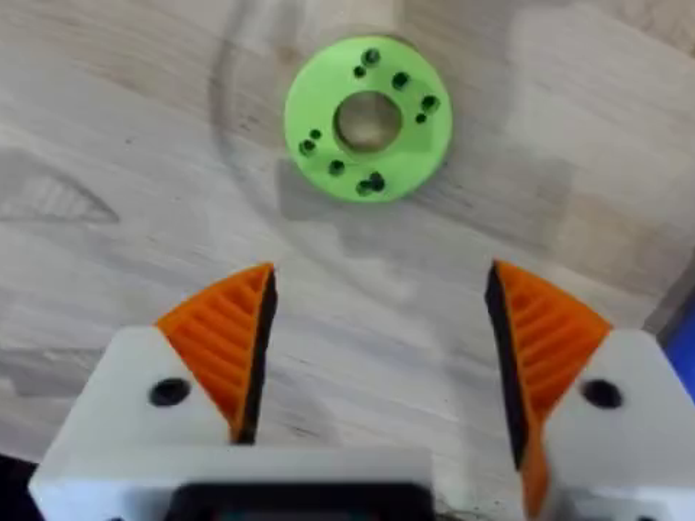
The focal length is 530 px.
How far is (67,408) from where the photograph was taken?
0.403 meters

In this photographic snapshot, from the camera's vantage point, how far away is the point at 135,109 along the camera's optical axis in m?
0.299

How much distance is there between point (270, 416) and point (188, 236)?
153mm

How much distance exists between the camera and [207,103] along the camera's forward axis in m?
0.296

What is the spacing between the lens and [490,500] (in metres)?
0.437

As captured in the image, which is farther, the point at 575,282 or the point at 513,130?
the point at 575,282

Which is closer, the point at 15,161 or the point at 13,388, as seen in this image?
the point at 15,161

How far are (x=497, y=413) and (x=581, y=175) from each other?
18.8 cm

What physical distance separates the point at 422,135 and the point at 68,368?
29.6 centimetres

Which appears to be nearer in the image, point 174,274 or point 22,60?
point 22,60

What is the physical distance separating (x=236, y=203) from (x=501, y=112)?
0.163m

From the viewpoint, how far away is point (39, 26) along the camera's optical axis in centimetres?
28.1

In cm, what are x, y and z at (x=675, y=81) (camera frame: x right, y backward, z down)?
(18.0, -28.1, -9.8)

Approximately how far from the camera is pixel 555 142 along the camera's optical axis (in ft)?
0.979

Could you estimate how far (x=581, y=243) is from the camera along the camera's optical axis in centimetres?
32.7

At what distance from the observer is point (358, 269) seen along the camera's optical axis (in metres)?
0.341

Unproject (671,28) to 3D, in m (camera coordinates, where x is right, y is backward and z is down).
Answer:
(0.170, -0.269, -0.123)

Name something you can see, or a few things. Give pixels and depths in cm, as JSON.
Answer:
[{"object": "green disc", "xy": [367, 116], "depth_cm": 29.3}]
